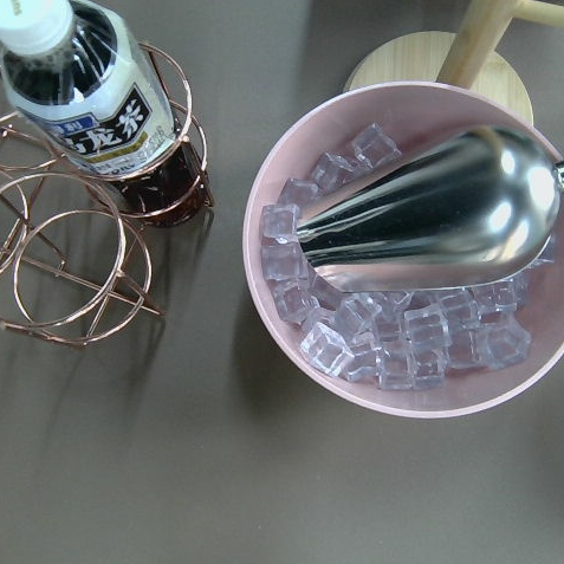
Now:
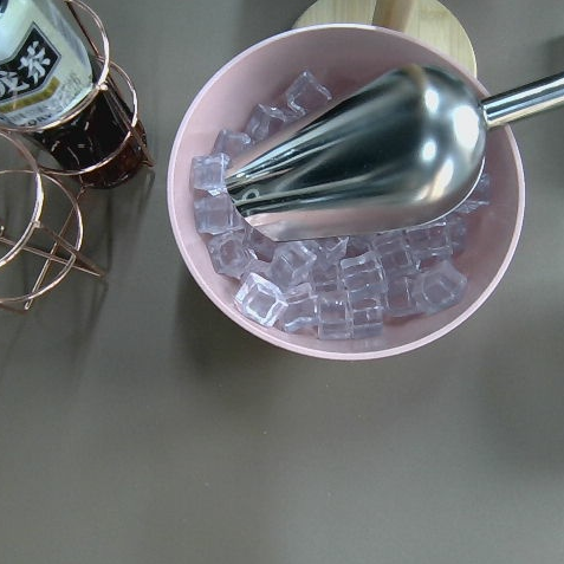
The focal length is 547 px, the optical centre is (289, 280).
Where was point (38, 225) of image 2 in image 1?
[120, 274]
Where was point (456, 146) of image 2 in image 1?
[532, 207]
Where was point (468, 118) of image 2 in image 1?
[544, 181]
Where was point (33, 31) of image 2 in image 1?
[133, 90]
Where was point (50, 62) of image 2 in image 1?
[142, 117]
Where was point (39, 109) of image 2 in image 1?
[125, 160]
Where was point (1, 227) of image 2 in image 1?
[62, 261]
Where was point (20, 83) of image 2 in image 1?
[114, 138]
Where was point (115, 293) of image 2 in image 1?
[172, 331]
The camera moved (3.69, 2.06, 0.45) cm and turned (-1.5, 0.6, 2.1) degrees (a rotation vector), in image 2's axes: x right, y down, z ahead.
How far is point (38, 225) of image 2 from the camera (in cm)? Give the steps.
Match in image 1: (120, 274)
Lens distortion: small
Without the rotation = (120, 274) rotated by (1.5, -0.6, -2.1) degrees = (113, 266)
Shift in x = 113 - 38 = 75 px
Pixels from centre = 113 - 289 = -176 px
Depth = (focal length · move right - pixels from centre · move ahead) / shift = (547 · 3.69 - (-176) · 0.45) / 75 = (2018.43 - (-79.2)) / 75 = 2097.63 / 75 = 28.0 cm
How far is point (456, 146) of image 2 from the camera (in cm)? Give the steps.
Match in image 1: (532, 207)
Lens distortion: small
Without the rotation = (532, 207) rotated by (1.5, -0.6, -2.1) degrees = (523, 184)
Shift in x = 523 - 456 = 67 px
Pixels from centre = 523 - 289 = 234 px
Depth = (focal length · move right - pixels from centre · move ahead) / shift = (547 · 3.69 - 234 · 0.45) / 67 = (2018.43 - 105.3) / 67 = 1913.13 / 67 = 28.6 cm
